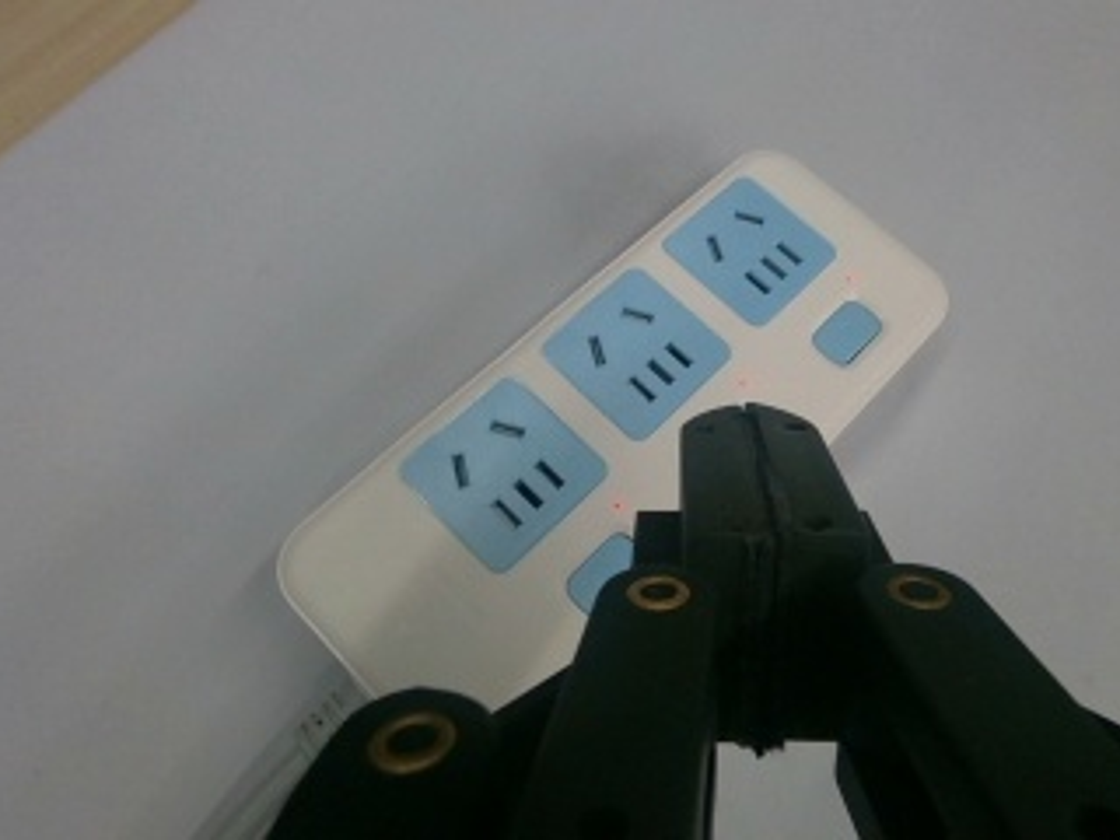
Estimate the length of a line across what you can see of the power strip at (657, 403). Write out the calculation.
Physical span ≈ 16.3 cm
Endpoints: (348, 665), (869, 224)
Span in pixels = sqrt((869 - 348)^2 + (665 - 224)^2) = 683 px
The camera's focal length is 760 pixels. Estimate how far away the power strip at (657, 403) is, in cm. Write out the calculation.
Depth = focal length * physical span / span in pixels = 760 * 16.3 / 683 = 18.1 cm
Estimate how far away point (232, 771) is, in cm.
16.7
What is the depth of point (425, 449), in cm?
16.7
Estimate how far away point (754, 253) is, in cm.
19.5
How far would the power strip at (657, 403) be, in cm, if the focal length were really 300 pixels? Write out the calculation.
Depth = focal length * physical span / span in pixels = 300 * 16.3 / 683 = 7.2 cm
